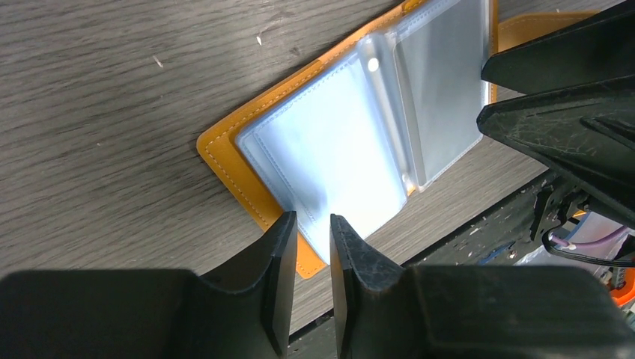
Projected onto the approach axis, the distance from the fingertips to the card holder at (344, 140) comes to 0.025 meters.
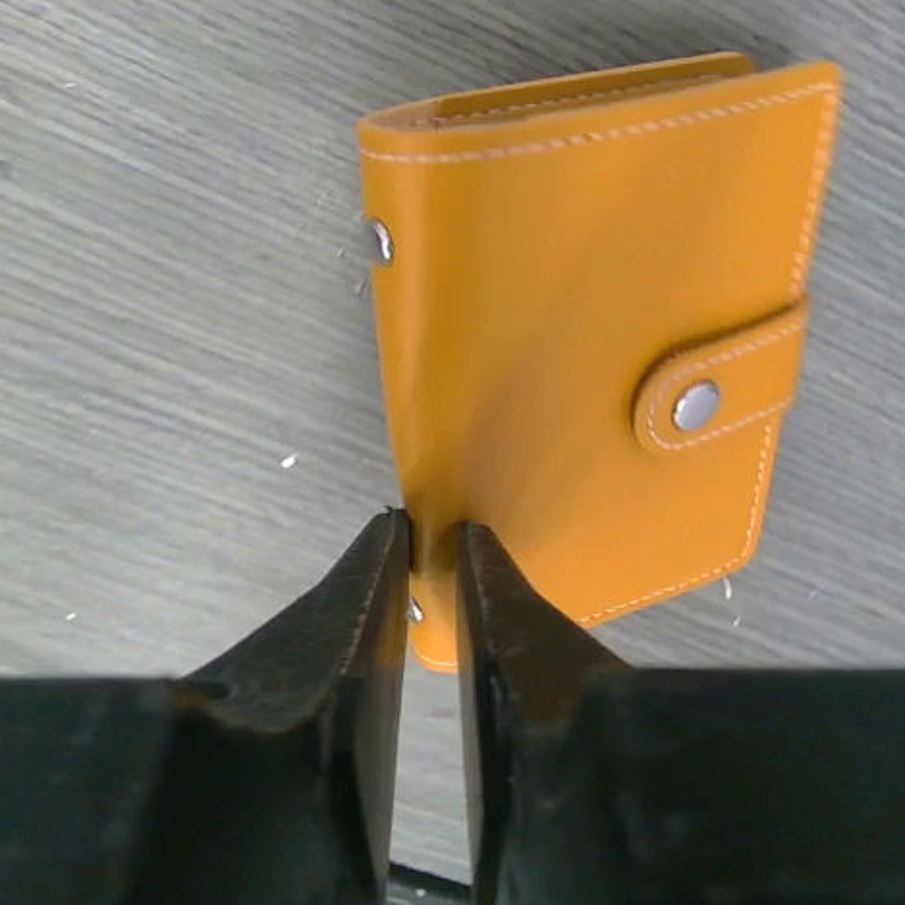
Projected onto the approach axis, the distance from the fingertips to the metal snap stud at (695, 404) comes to 0.015 meters.
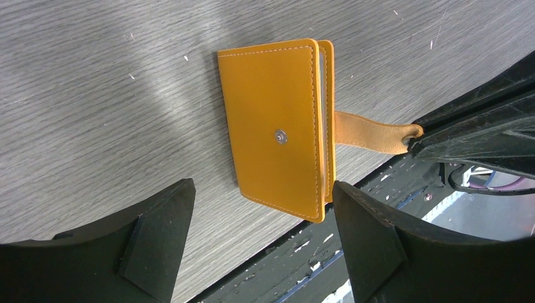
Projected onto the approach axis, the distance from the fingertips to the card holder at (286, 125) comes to 0.029 meters.
